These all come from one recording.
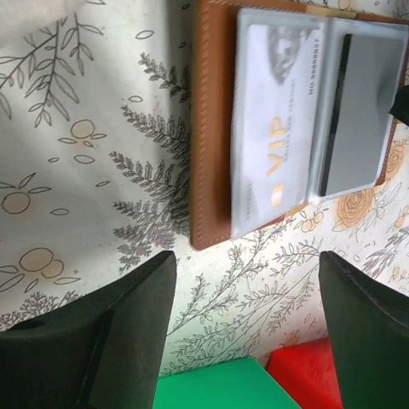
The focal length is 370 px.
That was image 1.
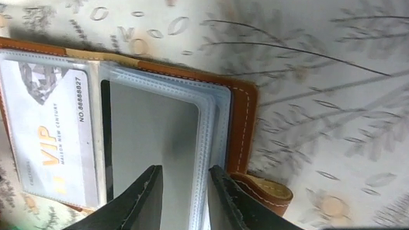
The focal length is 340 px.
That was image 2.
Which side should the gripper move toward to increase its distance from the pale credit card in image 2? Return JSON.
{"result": "right"}
